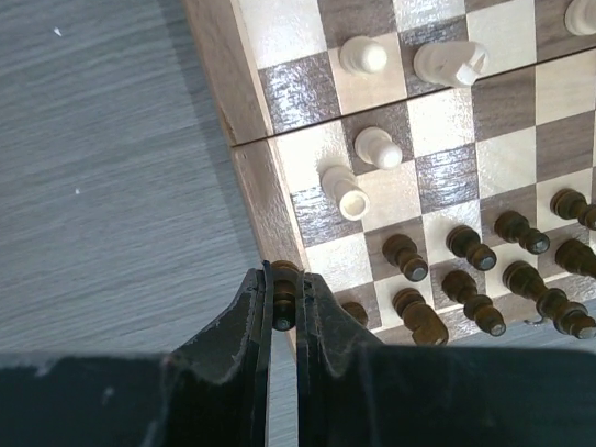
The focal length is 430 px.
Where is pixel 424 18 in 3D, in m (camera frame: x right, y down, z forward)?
(0.053, -0.086, 0.180)

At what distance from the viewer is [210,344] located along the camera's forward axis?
0.081m

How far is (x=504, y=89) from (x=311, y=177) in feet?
0.317

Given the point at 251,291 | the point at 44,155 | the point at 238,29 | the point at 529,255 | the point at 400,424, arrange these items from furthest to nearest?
the point at 529,255, the point at 44,155, the point at 238,29, the point at 251,291, the point at 400,424

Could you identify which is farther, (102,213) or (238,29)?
(102,213)

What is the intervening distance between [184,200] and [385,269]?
0.360ft

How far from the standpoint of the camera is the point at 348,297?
227 mm

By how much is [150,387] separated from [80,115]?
20.1 cm

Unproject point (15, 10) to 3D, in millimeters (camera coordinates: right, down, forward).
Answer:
(-120, -90, 181)

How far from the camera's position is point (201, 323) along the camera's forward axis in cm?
25.1

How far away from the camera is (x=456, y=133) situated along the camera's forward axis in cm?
20.1

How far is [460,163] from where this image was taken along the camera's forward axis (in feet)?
0.679

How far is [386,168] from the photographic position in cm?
17.5

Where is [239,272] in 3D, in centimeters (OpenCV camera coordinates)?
(-3.3, 2.8, 24.2)

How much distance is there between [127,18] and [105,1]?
1.0 cm

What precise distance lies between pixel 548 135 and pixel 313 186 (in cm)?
11.7

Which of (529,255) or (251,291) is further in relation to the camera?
(529,255)

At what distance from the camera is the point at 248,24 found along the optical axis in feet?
0.565

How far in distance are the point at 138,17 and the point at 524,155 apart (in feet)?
0.625

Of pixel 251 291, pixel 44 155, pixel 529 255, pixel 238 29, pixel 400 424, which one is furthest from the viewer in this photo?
pixel 529 255

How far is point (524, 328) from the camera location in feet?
0.938

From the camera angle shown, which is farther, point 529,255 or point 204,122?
point 529,255

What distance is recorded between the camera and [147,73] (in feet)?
0.647
